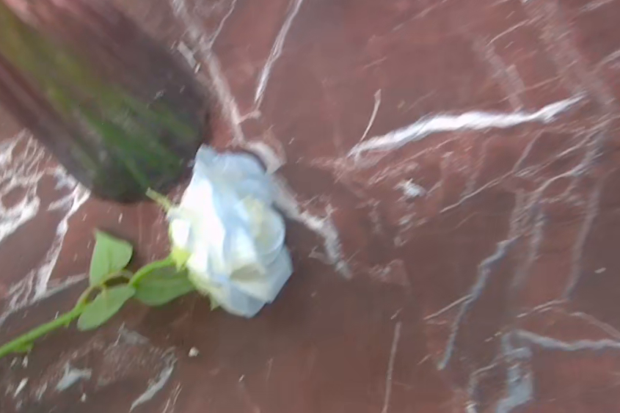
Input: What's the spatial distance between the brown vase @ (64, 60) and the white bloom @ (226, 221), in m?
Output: 0.114m
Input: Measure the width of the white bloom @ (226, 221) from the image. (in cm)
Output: 5.8cm
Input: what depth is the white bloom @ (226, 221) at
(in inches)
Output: 9.7in
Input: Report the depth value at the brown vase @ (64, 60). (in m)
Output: 0.255m
